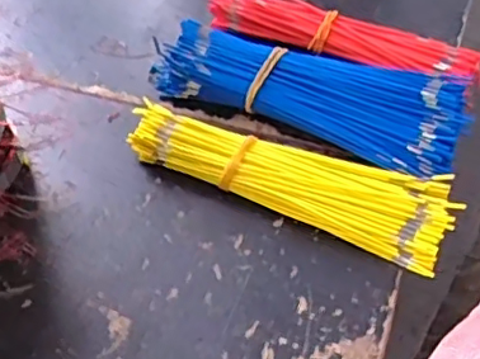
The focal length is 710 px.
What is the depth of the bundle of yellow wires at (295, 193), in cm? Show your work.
Opposite edges: (136, 108), (447, 234)
Physical size ≈ 24.6 cm
Size in the image = √((447 − 136)² + (234 − 108)²) = 336 px
Depth = focal length × physical size ÷ size in the image = 710 × 24.6 ÷ 336 = 52.0 cm
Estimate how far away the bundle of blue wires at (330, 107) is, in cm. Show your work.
Opposite edges: (152, 65), (463, 133)
Physical size ≈ 25.5 cm
Size in the image = √((463 − 152)² + (133 − 65)²) = 318 px
Depth = focal length × physical size ÷ size in the image = 710 × 25.5 ÷ 318 = 56.9 cm
